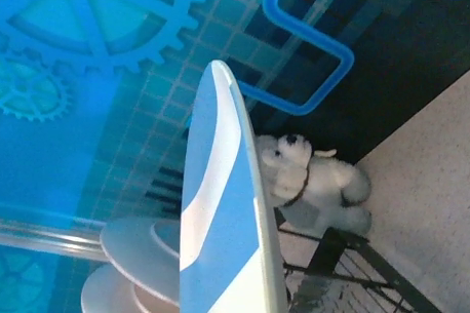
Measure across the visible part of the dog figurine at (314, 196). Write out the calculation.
Physical size ~ 13.7 cm
Edges: (313, 150), (315, 235)
Apparent size = sqrt((315 - 313)**2 + (235 - 150)**2) = 85 px
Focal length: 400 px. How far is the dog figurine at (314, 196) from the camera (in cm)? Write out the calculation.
Distance from the camera = focal length * physical size / apparent size = 400 * 13.7 / 85 = 64.5 cm
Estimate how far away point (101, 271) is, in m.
0.441
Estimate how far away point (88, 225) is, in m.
0.856
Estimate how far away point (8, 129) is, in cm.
60.4
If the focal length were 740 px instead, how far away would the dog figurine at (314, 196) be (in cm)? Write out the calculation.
Distance from the camera = focal length * physical size / apparent size = 740 * 13.7 / 85 = 119.3 cm
